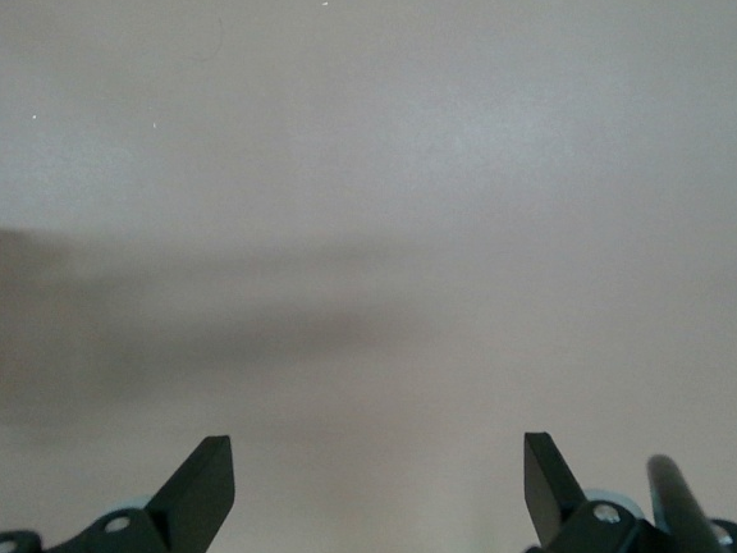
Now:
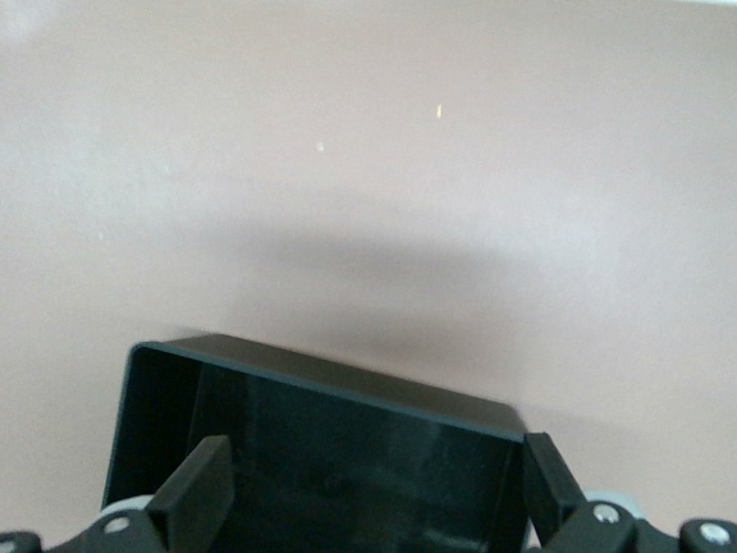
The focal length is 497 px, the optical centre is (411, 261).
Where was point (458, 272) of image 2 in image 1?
[462, 79]
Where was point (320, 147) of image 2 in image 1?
[327, 4]
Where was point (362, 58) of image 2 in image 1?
out of view
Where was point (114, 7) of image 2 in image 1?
out of view
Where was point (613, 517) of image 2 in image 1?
on the gripper
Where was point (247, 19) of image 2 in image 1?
out of view
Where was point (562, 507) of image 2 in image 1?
on the gripper
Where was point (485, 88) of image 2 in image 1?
out of view
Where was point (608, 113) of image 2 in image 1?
out of view
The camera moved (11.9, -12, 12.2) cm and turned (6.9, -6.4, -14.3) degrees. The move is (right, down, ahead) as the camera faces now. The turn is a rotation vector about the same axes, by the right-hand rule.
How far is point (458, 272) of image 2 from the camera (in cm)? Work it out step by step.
In image 1: (462, 79)
Lens distortion: small
Without the rotation = (462, 79) rotated by (-6.9, 6.4, 14.3) degrees = (552, 165)
Parallax in y = 165 - 272 = -107 px
Pixels from centre = 165 - 261 = -96 px
Depth = (focal length × move down - pixels from centre × move ahead) / parallax = (497 × (-12) - (-96) × 12.2) / (-107) = (-5964 - (-1171.2)) / (-107) = -4792.8 / (-107) = 44.8 cm
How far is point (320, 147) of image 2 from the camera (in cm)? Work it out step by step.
In image 1: (327, 4)
Lens distortion: small
Without the rotation = (327, 4) rotated by (-6.9, 6.4, 14.3) degrees = (440, 71)
Parallax in x = 440 - 320 = 120 px
Pixels from centre = 440 - 411 = 29 px
Depth = (focal length × move right - pixels from centre × move ahead) / parallax = (497 × 11.9 - 29 × 12.2) / 120 = (5914.3 - 353.8) / 120 = 5560.5 / 120 = 46.3 cm
